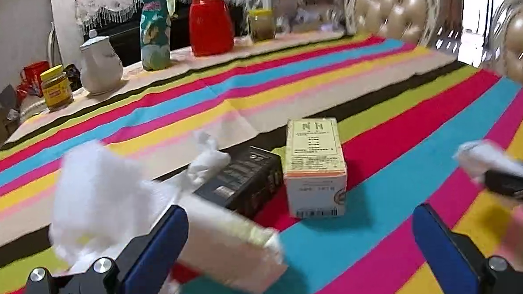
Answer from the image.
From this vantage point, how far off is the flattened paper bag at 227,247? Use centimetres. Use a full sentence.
The camera sees the flattened paper bag at 227,247 at a depth of 15.1 cm.
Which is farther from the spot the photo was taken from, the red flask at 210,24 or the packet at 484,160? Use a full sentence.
From the camera's viewpoint, the farther of the red flask at 210,24 and the packet at 484,160 is the red flask.
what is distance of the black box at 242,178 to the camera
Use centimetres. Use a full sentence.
The black box at 242,178 is at a depth of 23.5 cm.
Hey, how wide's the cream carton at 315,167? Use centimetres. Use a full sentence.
The cream carton at 315,167 is approximately 5.2 cm in width.
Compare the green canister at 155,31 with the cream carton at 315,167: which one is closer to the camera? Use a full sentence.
Comparing the green canister at 155,31 and the cream carton at 315,167, the smaller distance from the camera belongs to the cream carton.
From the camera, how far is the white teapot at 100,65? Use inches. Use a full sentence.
In this image, the depth of the white teapot at 100,65 is roughly 20.9 in.
